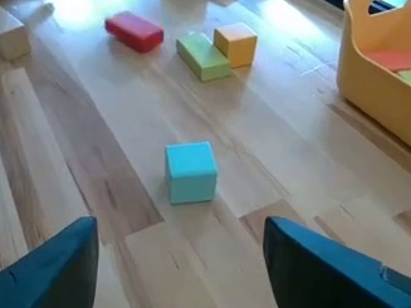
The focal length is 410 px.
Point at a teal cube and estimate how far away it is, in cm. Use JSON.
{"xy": [190, 171], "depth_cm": 25.8}
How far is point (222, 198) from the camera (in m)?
0.279
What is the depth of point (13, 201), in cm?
28.2
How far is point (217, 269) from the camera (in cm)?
24.1
